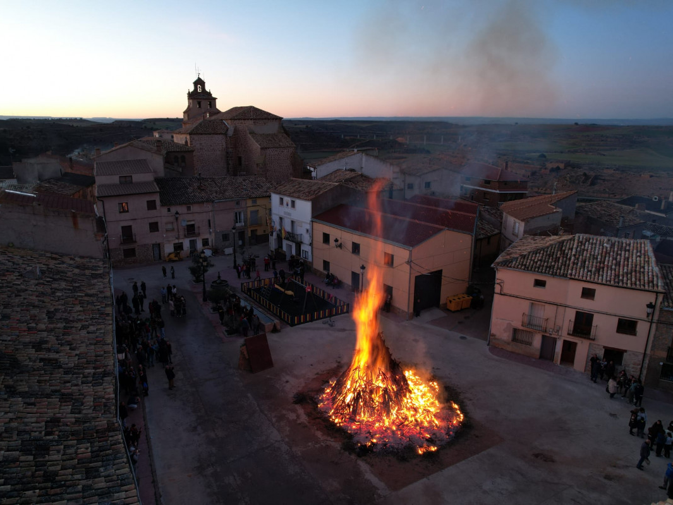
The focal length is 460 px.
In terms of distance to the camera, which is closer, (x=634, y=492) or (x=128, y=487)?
(x=128, y=487)

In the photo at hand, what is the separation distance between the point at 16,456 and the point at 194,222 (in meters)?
28.4

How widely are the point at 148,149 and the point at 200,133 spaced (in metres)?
10.2

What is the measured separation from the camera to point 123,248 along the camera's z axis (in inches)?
1305

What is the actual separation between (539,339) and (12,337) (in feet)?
64.2

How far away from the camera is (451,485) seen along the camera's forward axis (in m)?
12.9

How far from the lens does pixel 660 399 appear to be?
17.5 meters

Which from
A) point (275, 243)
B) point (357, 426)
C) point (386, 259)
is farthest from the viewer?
point (275, 243)

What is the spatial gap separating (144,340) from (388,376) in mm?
10636

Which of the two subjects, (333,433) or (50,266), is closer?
(333,433)

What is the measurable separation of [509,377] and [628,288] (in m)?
5.63

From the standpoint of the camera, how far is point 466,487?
12856mm

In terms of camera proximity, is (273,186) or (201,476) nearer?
(201,476)

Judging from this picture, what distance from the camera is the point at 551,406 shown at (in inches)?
666

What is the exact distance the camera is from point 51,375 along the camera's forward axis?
11.2m

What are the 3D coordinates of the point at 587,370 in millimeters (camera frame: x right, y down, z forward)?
(10397, 4875, 19275)

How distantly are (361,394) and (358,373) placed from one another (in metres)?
0.96

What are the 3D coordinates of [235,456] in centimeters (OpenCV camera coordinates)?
(-313, 632, 1404)

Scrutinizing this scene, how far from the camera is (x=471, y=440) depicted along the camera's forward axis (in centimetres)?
1487

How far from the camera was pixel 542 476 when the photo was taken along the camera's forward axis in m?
13.4

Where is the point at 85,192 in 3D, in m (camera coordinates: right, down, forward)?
(-23.85, -5.71, 42.64)

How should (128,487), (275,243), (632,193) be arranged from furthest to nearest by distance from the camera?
(632,193) > (275,243) > (128,487)

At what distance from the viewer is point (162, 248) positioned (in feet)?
114
